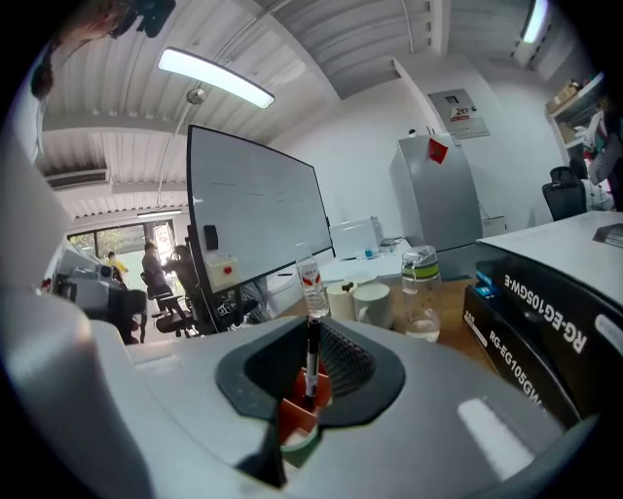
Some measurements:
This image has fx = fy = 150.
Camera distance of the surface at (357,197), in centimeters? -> Around 173.5 centimeters
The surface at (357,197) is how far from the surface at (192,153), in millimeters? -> Around 1676 millimeters
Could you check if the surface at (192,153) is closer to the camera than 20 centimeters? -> No
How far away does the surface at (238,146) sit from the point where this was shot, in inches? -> Around 31.2 inches
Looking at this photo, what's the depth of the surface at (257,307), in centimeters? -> Around 147.1 centimeters
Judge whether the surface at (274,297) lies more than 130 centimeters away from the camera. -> Yes
